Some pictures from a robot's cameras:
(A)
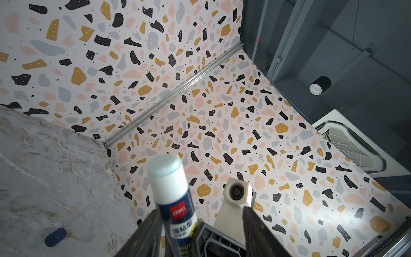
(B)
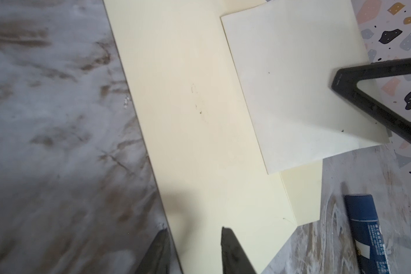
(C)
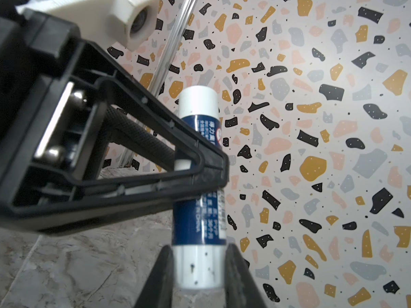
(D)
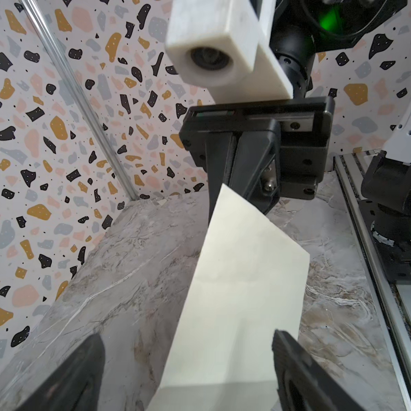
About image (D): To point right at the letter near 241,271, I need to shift 31mm right and 4mm up.
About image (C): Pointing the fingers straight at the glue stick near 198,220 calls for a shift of 1mm right and 11mm up.
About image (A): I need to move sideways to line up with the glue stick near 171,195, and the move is 19mm left.
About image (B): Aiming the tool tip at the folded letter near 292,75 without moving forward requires 82mm right and 53mm up.
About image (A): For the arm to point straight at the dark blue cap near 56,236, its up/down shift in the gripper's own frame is 242mm down.
